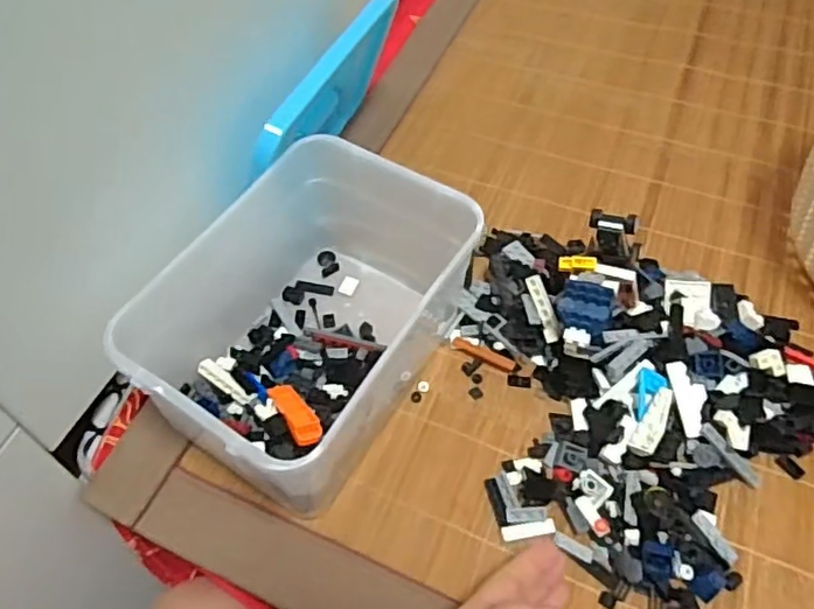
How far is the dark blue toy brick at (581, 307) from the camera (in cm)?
45.7
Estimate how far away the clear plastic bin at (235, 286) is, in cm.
45.7
